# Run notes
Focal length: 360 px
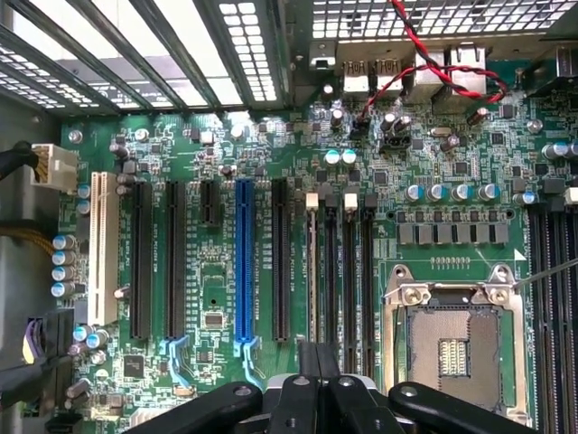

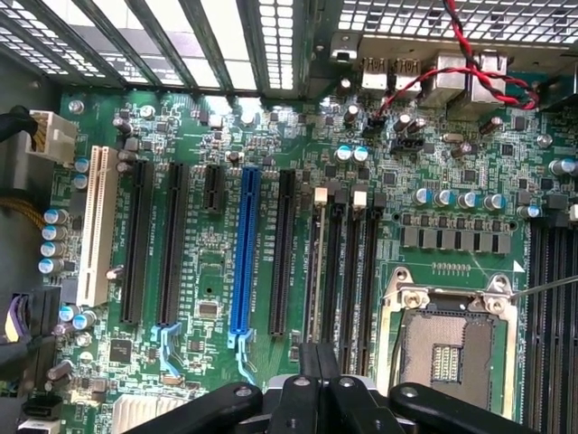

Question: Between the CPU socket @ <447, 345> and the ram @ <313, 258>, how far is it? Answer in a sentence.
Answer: The real-world distance between the ram @ <313, 258> and the CPU socket @ <447, 345> is approximately 3.5 inches.

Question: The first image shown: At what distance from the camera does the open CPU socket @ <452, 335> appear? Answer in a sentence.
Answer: Seen from the camera, the open CPU socket @ <452, 335> lies at a depth of 7.7 inches.

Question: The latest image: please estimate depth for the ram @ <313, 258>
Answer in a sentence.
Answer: In camera coordinates, the ram @ <313, 258> has a depth of 7.9 inches.

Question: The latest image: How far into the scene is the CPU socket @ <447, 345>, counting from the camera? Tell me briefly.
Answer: The camera depth at the CPU socket @ <447, 345> is 7.7 inches.

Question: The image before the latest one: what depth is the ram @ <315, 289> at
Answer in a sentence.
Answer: From where the picture was taken, the ram @ <315, 289> is about 7.9 inches away.

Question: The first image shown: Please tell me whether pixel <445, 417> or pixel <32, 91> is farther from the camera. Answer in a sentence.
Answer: Between pixel <445, 417> and pixel <32, 91>, the object deeper in the scene is pixel <32, 91>.

